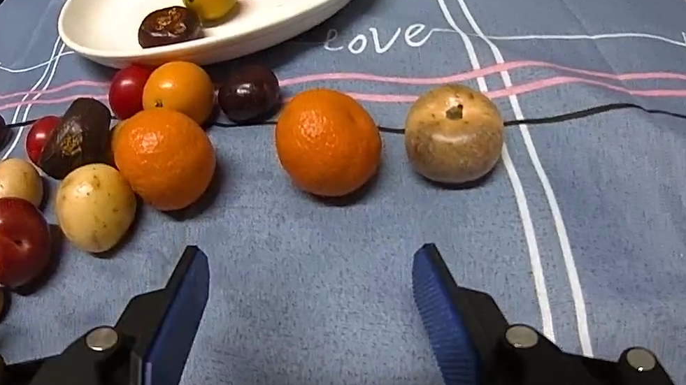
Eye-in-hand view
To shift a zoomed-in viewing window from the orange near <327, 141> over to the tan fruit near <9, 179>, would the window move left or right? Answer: left
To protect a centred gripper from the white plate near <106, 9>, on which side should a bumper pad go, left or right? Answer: left
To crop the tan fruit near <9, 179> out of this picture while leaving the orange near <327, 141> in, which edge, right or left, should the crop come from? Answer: left
